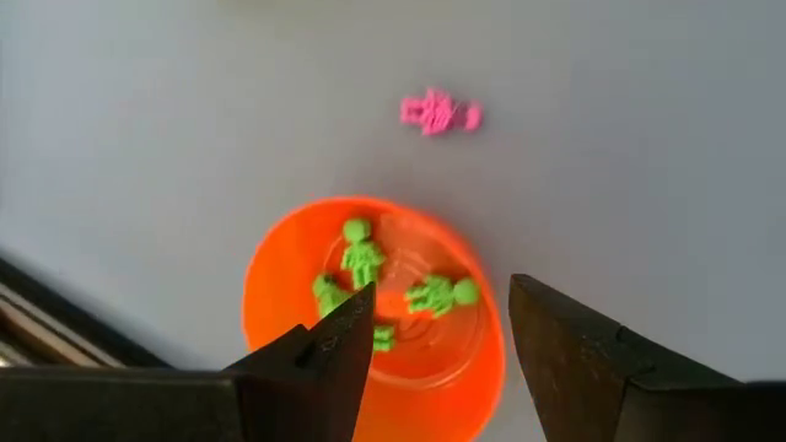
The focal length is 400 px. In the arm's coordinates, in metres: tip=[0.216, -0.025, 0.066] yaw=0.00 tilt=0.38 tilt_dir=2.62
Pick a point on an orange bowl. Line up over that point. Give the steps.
Orange bowl: at (276, 276)
Spot straight below the gripper: (476, 240)
Gap right in the image: about -0.083 m
Gap up in the image: about -0.015 m
Image right, in the arm's axes = (cos(yaw), sin(yaw)) = (cos(0.00), sin(0.00)) = (1.000, 0.000)
Image up, in the arm's axes = (-sin(yaw), cos(yaw)) = (0.000, 1.000)
Move = gap right * image right + gap up * image up = -0.083 * (1.000, 0.000) + (-0.015) * (0.000, 1.000) = (-0.083, -0.015) m
New position = tip + move = (0.216, -0.025) + (-0.083, -0.015) = (0.133, -0.040) m
Length of the move = sqrt((-0.083)^2 + (-0.015)^2) = 0.084 m
Lined up to begin with (within 0.02 m)? 0.084 >= 0.02, so no
